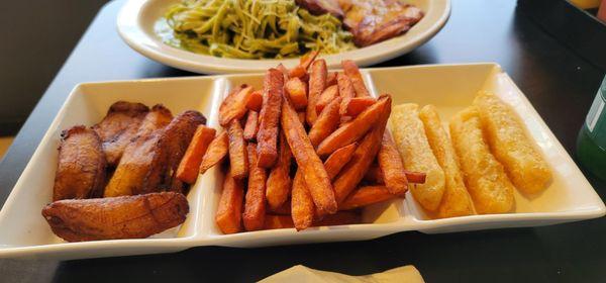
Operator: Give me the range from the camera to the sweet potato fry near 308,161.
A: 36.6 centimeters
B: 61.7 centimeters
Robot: A
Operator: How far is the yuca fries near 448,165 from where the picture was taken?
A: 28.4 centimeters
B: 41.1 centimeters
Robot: B
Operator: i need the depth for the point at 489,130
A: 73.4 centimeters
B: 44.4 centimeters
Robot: B
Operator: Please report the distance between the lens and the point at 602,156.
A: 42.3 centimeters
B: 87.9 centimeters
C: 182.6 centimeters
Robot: A
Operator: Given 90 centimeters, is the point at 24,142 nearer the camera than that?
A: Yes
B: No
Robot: A
